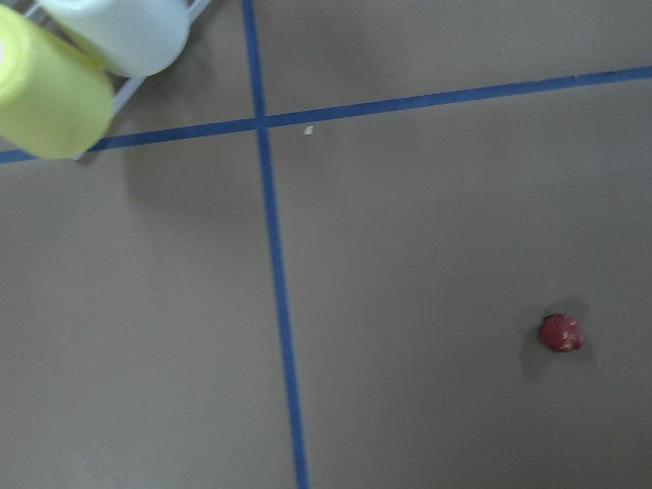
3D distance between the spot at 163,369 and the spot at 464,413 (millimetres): 250
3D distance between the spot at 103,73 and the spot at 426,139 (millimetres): 246
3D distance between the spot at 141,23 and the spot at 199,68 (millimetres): 120
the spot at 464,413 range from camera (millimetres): 391
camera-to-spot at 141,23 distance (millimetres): 275
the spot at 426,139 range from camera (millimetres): 395
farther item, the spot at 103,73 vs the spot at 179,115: spot at 179,115
